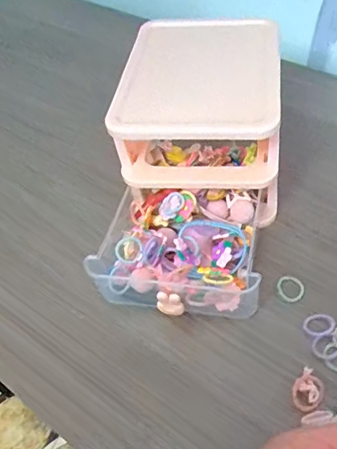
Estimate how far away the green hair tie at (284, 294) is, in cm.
34.6
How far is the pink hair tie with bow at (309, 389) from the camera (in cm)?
29.4
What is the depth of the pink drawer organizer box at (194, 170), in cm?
37.3
